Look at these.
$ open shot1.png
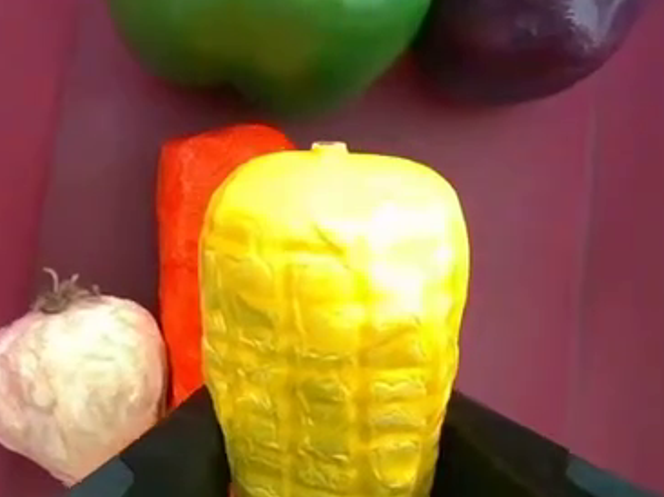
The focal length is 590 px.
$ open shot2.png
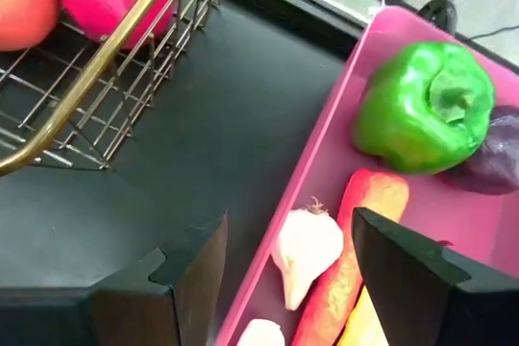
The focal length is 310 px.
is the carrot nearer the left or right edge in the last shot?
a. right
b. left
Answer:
a
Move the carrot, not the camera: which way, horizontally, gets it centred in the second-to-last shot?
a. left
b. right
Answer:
b
